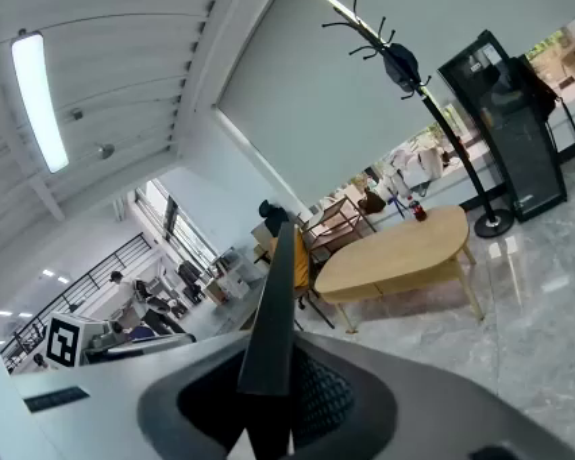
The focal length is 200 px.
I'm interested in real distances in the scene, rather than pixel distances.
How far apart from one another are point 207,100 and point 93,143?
1.418 m

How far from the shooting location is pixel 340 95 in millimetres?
1627

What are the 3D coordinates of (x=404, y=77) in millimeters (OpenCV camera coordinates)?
(697, -899, 961)

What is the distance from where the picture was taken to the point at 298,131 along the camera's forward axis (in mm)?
2047

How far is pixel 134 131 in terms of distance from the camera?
1.978 meters

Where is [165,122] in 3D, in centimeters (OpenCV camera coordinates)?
(-162.8, -147.2, 230.8)

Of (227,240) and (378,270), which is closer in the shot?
(378,270)

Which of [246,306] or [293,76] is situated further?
[246,306]

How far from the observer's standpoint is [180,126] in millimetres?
2457

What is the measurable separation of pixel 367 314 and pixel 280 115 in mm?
2081

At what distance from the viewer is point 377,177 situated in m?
1.928

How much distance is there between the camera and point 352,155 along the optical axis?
75.14 inches

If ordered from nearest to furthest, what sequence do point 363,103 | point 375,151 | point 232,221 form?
point 363,103, point 375,151, point 232,221

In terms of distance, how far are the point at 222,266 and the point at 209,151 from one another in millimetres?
1822

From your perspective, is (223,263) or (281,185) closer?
(281,185)

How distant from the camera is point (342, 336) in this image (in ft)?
4.597

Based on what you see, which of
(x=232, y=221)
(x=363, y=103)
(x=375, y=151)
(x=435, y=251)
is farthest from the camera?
(x=232, y=221)

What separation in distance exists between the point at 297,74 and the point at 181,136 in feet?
6.082

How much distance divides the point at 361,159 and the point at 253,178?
50.84 inches

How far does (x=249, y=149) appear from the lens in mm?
2405

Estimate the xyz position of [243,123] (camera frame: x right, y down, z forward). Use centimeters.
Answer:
(-52.7, -131.5, 231.4)

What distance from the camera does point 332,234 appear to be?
2.206 meters

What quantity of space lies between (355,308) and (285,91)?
2144 mm
